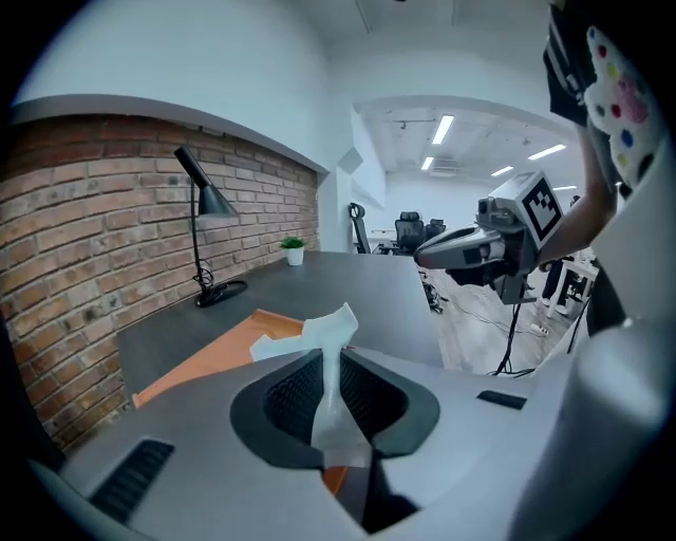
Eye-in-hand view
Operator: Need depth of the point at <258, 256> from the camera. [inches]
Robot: About 33.1 in from the camera.
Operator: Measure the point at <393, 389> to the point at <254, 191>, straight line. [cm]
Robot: I get 96.8 cm.
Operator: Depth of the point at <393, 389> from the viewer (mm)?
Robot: That's 64 mm.
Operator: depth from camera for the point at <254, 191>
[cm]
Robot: Estimated at 75.5 cm.
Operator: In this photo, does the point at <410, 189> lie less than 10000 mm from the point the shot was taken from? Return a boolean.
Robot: True
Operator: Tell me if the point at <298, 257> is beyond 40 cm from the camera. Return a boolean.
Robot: True
